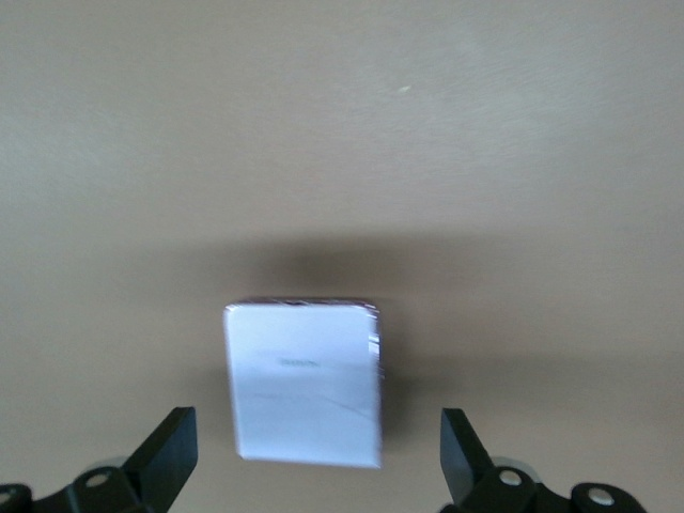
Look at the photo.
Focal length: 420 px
The point at (667, 431) — depth? Roughly is fine. That's 200 millimetres.
The point at (125, 90) — depth? Roughly is fine. That's 198 millimetres.
The point at (502, 134) — depth? Roughly is fine. That's 185 millimetres.
